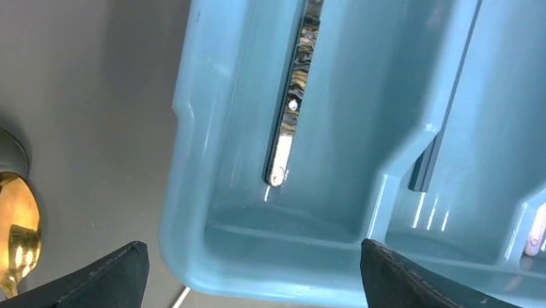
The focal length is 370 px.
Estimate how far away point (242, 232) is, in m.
0.210
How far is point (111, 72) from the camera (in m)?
0.230
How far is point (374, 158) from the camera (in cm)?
23.8
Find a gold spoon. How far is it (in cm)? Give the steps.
Location: (6, 216)
Endpoints: (5, 172), (5, 294)
Span in pixels = 294 - 172 = 122 px
Physical span ≈ 7.5 cm
Depth = focal length · physical span / span in pixels = 370 · 7.5 / 122 = 22.7 cm
